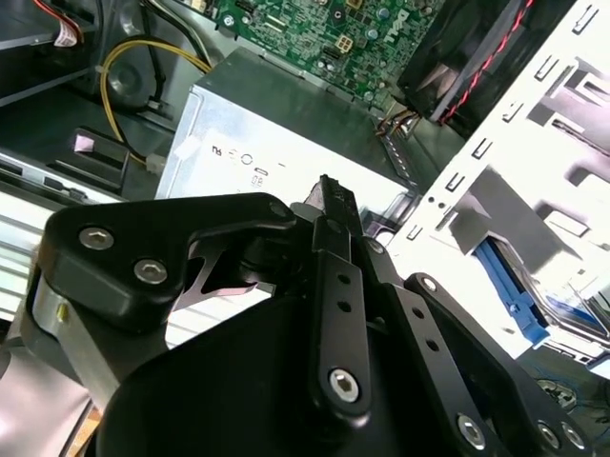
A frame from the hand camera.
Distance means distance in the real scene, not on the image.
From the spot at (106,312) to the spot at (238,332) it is 2.5 cm.
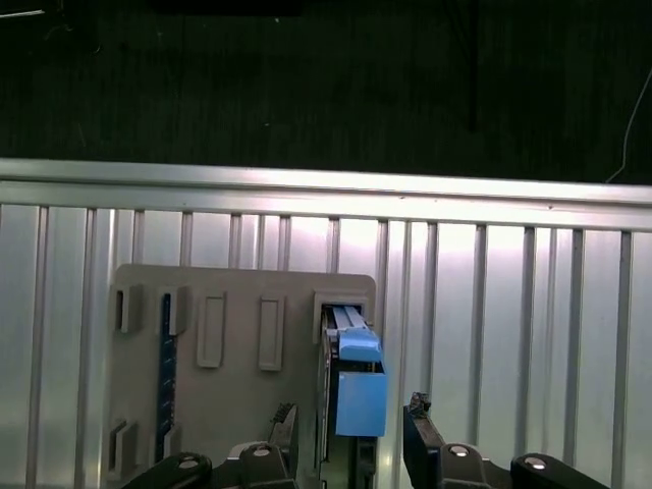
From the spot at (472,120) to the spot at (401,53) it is 27.7 cm.
